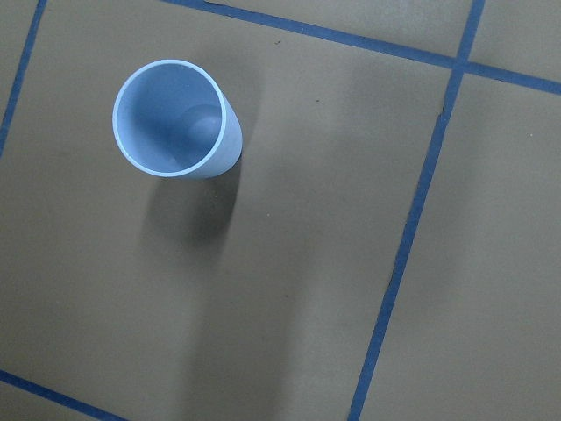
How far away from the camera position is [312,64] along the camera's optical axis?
36.3 cm

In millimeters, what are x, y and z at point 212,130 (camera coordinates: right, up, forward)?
(-62, 71, 367)

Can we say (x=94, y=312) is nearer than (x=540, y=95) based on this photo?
No

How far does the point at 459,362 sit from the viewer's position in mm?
343

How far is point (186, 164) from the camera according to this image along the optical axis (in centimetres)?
36.3

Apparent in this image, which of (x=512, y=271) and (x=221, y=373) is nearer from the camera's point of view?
(x=512, y=271)

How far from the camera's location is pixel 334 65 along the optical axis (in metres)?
0.361

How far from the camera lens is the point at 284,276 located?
36.3 cm

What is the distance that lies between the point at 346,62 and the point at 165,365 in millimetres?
320

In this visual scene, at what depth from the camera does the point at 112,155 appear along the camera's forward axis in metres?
0.384

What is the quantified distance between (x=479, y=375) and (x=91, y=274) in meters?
0.359

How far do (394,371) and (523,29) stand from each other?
31.1 centimetres

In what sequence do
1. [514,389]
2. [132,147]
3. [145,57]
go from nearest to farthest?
1. [132,147]
2. [514,389]
3. [145,57]

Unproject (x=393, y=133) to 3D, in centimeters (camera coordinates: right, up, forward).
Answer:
(9.7, 6.6, 35.3)

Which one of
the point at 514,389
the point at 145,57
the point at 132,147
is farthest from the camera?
the point at 145,57

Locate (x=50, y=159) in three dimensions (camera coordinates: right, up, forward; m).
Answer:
(-0.224, 0.048, 0.392)

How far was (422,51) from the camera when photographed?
35.1 centimetres

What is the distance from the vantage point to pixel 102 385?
15.00 inches

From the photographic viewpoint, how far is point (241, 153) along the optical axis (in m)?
0.369

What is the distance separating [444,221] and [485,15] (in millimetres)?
180

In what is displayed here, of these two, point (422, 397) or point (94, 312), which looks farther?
point (94, 312)

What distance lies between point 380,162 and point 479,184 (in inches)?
3.30

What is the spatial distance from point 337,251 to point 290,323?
0.077 meters
